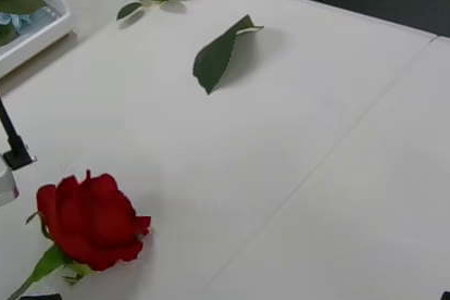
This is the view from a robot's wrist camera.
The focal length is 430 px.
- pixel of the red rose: (x=90, y=221)
